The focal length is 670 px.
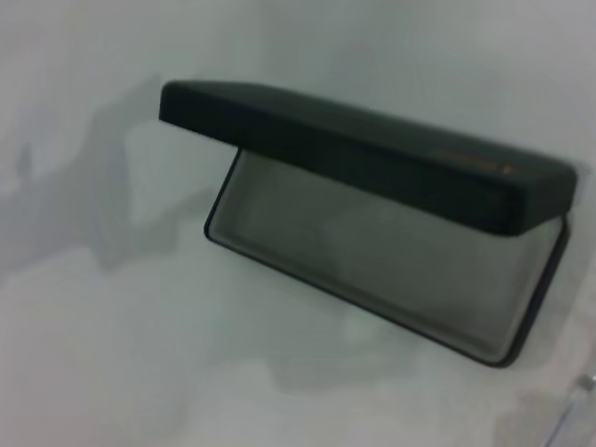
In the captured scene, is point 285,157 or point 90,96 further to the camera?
point 90,96

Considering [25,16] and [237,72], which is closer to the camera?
[237,72]

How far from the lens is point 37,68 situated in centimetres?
46.4

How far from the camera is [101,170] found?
0.405m

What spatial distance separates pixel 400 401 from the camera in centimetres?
27.8

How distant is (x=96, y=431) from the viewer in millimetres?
353

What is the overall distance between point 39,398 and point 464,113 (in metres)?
0.275

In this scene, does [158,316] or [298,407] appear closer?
[298,407]

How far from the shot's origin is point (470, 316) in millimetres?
271

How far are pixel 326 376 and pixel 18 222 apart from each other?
24.1 cm

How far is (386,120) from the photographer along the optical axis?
30.3 cm

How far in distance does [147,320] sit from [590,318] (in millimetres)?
217

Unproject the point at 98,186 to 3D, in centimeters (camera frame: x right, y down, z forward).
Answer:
(-11.8, -2.2, 40.3)

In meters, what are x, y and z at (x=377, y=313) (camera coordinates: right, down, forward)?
(0.035, 0.039, 0.291)

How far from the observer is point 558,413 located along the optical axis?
248mm

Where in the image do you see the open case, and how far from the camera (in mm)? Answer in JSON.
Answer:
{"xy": [391, 228], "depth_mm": 299}

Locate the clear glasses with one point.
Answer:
(570, 429)

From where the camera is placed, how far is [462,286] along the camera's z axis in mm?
277

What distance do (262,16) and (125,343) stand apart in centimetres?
19.1
